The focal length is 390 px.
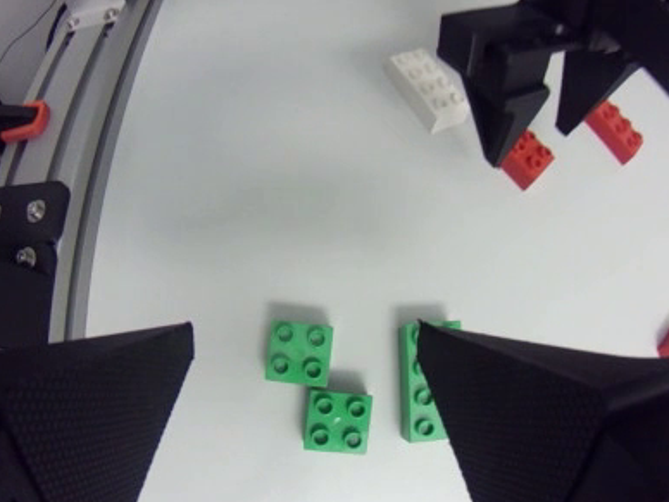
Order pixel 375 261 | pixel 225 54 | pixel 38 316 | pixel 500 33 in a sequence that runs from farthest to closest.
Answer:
pixel 225 54, pixel 375 261, pixel 38 316, pixel 500 33

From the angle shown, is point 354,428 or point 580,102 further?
point 580,102

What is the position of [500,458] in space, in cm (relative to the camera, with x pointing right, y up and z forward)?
(3.7, -4.5, 7.2)

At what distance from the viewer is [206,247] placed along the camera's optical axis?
0.226 meters

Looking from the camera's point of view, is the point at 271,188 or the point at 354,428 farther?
the point at 271,188

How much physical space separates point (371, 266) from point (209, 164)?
0.123 metres

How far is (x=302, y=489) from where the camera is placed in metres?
0.186

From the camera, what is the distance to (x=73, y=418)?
53 millimetres

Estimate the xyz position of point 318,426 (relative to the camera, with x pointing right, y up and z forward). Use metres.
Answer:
(-0.007, -0.087, 0.180)

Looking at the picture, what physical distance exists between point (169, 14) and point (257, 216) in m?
0.234

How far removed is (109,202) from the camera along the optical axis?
9.08 inches

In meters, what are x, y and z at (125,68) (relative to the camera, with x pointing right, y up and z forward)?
(-0.160, 0.140, 0.248)

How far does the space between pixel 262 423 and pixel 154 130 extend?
0.685ft

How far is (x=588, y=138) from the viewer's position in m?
0.278

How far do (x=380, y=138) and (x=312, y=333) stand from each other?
5.54 inches

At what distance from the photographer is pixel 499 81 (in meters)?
0.140

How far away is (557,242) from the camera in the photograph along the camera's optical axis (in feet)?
0.798

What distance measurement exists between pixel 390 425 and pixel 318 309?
0.253 ft

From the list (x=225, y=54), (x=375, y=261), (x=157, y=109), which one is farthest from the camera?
(x=225, y=54)

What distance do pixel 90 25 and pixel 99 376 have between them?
1.034 feet

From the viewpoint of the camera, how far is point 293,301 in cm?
21.9

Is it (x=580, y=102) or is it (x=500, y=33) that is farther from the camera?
(x=580, y=102)

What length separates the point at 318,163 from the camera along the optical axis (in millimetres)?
249
